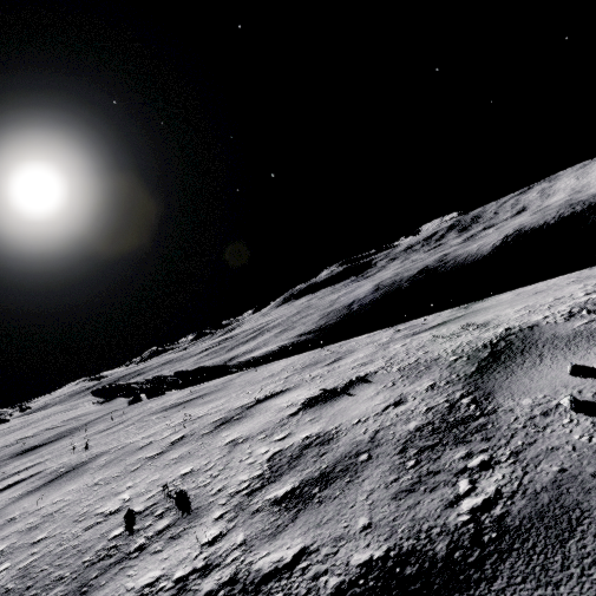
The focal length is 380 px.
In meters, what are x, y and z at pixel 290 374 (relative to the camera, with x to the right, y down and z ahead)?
(-0.10, 1.03, 5.24)

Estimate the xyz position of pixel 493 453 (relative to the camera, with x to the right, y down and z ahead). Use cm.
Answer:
(65, 52, 132)

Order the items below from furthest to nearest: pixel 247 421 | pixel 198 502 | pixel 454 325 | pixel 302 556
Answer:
pixel 454 325 → pixel 247 421 → pixel 198 502 → pixel 302 556

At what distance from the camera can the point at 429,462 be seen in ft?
4.70

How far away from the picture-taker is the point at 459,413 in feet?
5.59

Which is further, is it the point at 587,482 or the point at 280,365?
the point at 280,365

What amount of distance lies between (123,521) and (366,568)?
61.2 inches

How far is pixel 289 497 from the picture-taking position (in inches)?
62.7

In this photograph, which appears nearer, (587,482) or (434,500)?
(587,482)

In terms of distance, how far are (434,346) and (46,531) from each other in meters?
2.93

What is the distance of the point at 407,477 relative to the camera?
1392 mm

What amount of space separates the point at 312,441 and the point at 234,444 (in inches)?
29.0

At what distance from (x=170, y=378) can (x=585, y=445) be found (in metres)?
41.0

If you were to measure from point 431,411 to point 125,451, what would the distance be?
10.2 feet

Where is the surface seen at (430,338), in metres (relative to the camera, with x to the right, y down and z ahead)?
(1.28, 0.38, 3.73)

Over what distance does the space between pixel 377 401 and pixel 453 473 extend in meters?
0.97

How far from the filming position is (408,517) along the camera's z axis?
118cm

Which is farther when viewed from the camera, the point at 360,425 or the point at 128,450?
the point at 128,450

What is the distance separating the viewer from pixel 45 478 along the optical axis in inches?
158

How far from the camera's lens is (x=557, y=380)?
1636 mm

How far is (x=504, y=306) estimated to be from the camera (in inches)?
162

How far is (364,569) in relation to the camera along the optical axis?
1.06 m

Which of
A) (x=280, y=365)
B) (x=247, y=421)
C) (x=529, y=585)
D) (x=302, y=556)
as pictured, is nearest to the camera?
(x=529, y=585)
